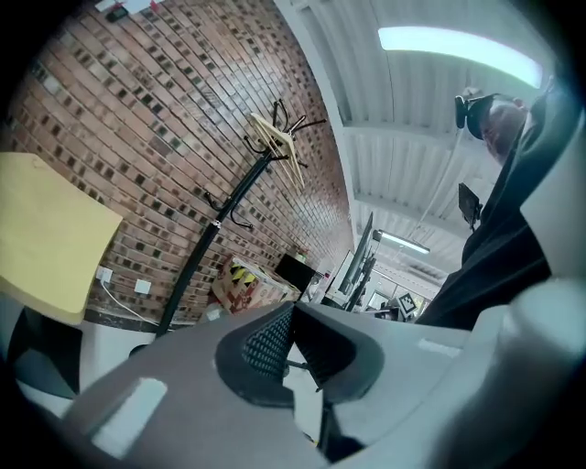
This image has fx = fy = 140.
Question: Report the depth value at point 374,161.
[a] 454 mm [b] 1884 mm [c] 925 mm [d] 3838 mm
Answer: [b]

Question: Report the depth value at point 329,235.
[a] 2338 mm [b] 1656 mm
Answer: [a]

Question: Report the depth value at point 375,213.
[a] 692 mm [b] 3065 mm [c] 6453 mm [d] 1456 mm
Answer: [b]

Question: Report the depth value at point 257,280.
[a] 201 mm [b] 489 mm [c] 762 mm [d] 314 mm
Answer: [c]

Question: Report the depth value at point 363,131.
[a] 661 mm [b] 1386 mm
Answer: [b]

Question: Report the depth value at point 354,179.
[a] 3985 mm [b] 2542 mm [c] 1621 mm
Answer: [b]

